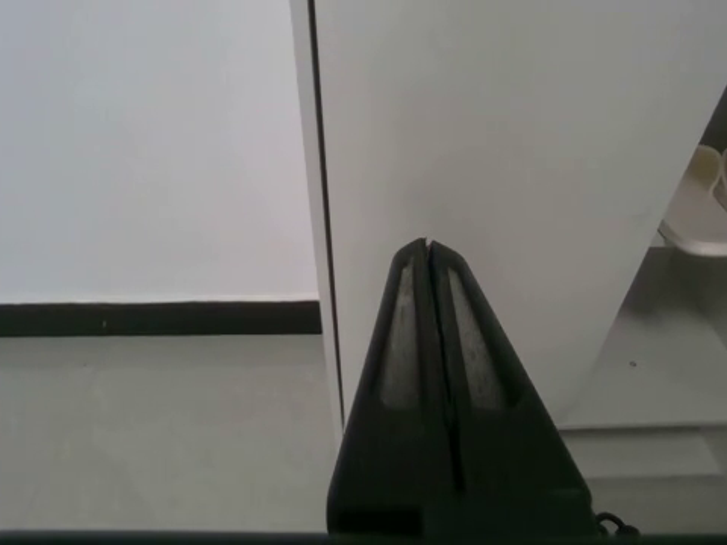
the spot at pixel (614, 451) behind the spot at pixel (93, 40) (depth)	3in
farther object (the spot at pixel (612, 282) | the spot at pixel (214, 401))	the spot at pixel (214, 401)
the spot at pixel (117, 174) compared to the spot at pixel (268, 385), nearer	the spot at pixel (117, 174)
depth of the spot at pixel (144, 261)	26in
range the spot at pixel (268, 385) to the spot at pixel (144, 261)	9in
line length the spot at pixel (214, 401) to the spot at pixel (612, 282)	20in
